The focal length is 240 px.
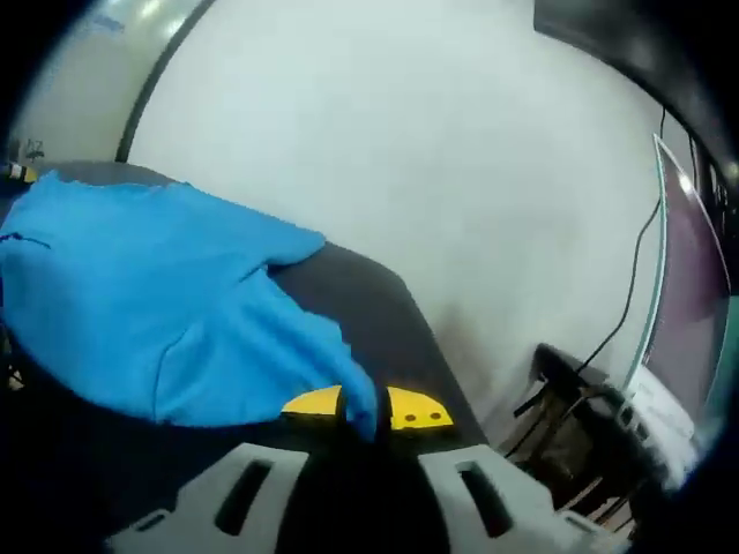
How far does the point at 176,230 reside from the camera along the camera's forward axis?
24.3cm

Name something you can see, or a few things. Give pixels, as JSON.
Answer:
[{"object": "cloth", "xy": [151, 299]}, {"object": "stand", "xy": [565, 404]}, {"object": "hanging cable", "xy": [632, 289]}]

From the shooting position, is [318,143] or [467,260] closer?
[318,143]

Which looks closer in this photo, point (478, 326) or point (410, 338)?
point (410, 338)

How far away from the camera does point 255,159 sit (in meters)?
0.620

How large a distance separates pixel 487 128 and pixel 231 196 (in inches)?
32.59

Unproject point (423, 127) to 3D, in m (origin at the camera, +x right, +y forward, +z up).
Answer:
(0.160, 0.599, 0.430)

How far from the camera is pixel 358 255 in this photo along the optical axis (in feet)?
2.195

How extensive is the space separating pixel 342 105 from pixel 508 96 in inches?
22.09

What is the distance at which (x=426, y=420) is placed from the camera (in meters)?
0.077

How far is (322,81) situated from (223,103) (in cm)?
34.5

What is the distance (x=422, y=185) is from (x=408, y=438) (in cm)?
67.4

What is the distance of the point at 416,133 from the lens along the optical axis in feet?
1.984

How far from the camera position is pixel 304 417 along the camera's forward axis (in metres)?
0.077

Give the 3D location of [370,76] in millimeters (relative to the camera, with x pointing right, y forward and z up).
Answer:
(7, 551, 599)

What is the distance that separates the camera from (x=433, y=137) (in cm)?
60.8

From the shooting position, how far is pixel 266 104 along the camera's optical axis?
568 millimetres

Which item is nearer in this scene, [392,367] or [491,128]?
[392,367]
